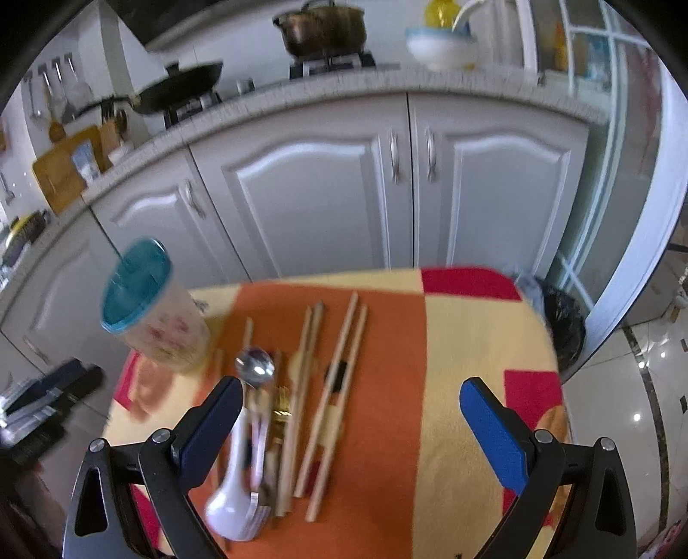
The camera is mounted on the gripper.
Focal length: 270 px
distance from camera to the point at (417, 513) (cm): 16.4
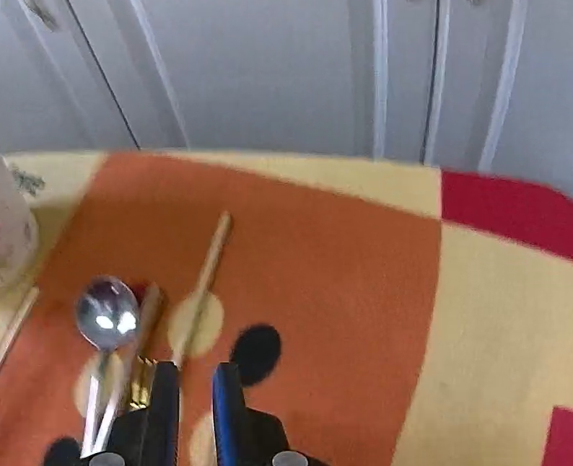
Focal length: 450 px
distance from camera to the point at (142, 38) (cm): 51.0
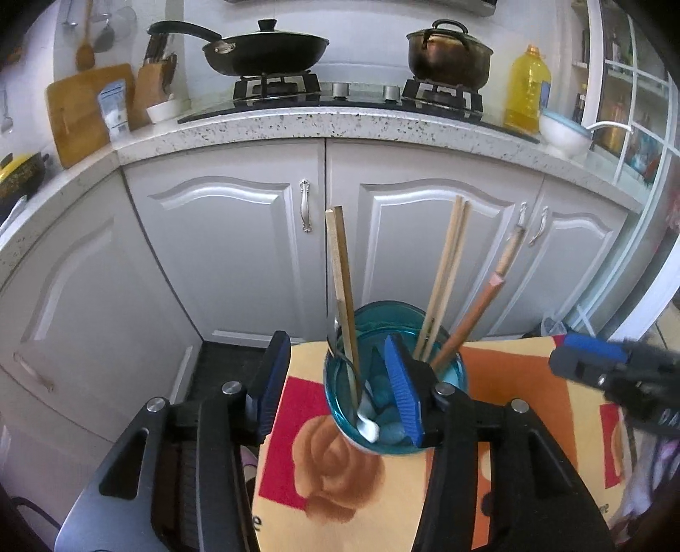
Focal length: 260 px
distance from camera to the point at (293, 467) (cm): 23.0
